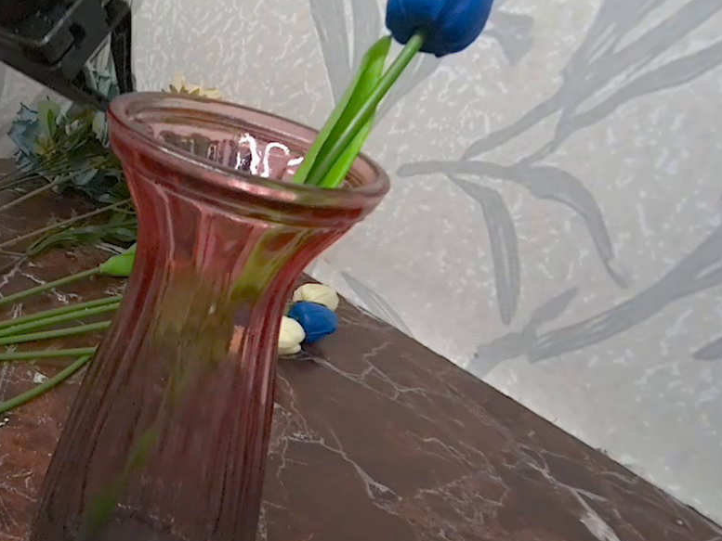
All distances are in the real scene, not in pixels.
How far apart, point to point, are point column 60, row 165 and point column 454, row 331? 45.2 cm
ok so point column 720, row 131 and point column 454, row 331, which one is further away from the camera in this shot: point column 454, row 331
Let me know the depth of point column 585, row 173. 62.4 cm
